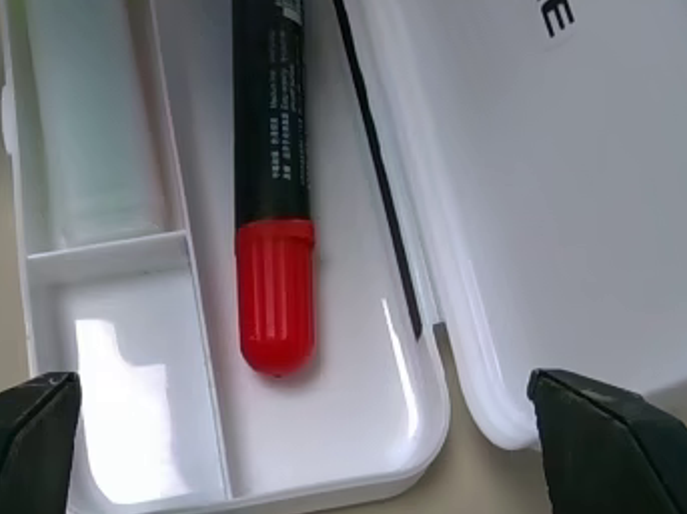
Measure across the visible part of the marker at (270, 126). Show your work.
True size ≈ 1.6 cm
Opposite edges: (235, 127), (305, 126)
Apparent size = √((305 - 235)² + (127 - 126)²) = 70 px
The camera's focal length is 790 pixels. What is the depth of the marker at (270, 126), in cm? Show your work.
Depth = focal length · true size / apparent size = 790 · 1.6 / 70 = 18.1 cm
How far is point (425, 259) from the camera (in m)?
0.17
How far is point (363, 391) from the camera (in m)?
0.17
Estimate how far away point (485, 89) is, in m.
0.16
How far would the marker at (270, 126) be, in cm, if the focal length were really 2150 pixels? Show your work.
Depth = focal length · true size / apparent size = 2150 · 1.6 / 70 = 49.1 cm
